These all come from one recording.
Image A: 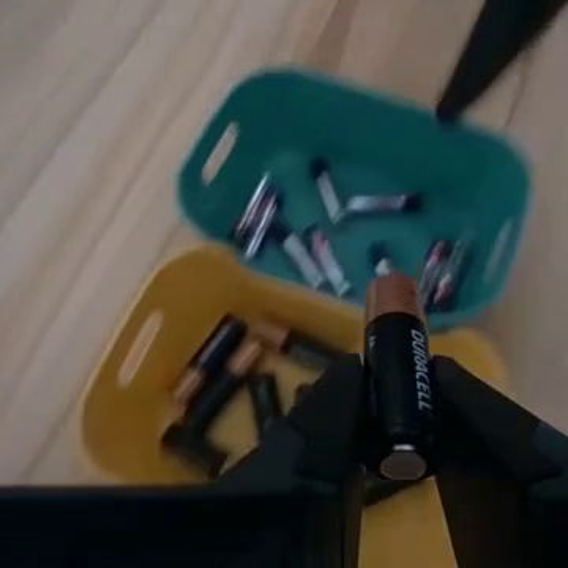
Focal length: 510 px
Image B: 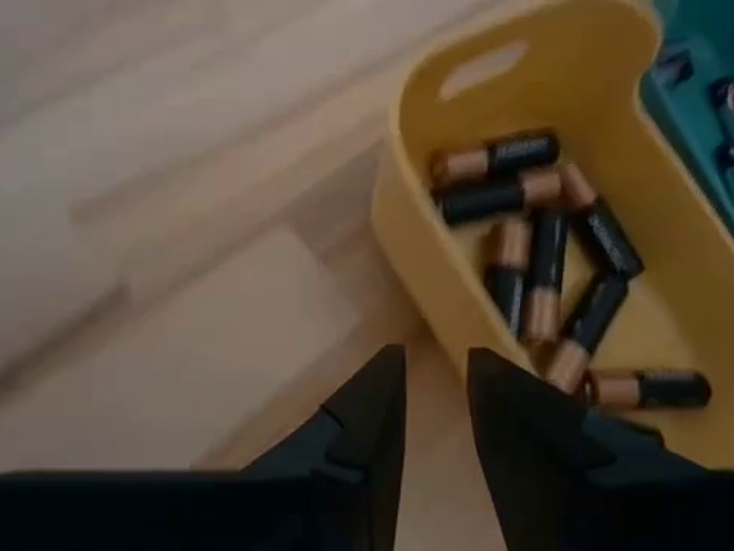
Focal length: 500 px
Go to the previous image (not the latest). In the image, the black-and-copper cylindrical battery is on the right.
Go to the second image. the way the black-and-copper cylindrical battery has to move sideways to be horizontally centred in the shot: left.
